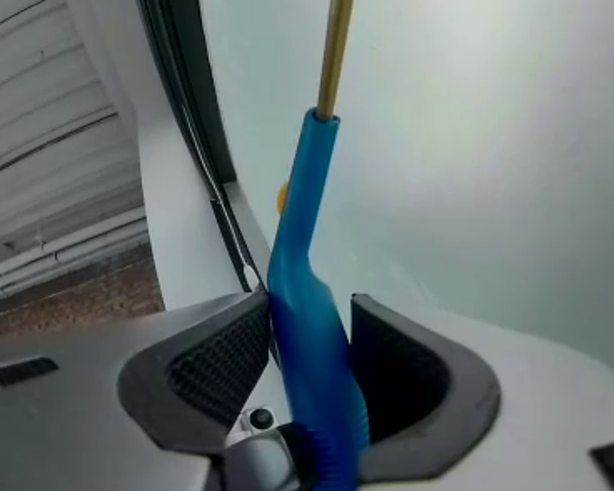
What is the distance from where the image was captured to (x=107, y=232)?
1.786 metres

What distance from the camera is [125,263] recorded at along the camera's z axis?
1815 millimetres

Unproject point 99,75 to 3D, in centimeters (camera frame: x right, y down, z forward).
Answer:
(-124.6, -89.9, 100.7)

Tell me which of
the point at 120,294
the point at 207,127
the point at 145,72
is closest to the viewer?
the point at 207,127

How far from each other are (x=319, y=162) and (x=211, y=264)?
742 mm

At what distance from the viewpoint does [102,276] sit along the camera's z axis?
175.4 centimetres

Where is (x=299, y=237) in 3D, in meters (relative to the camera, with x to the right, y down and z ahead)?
(-0.003, -0.003, 0.098)

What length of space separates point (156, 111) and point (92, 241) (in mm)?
1515

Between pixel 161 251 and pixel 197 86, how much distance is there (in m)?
0.527

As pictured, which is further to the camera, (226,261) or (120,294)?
(120,294)

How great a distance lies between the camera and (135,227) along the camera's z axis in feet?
6.147

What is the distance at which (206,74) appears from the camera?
0.449m

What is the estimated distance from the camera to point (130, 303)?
172.8 centimetres

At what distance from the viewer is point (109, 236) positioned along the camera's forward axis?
1827mm

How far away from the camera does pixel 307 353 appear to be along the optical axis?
0.327 ft

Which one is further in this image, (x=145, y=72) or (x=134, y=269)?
(x=134, y=269)

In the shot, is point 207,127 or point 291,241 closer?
point 291,241

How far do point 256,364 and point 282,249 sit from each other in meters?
0.047

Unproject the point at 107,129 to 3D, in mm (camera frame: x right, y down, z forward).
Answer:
(-1397, -714, 1355)

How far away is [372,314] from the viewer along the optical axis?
0.084m

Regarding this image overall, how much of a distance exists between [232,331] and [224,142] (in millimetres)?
686

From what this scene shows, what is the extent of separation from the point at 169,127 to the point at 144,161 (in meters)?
0.192

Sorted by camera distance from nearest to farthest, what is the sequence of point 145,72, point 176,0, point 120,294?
point 176,0
point 145,72
point 120,294
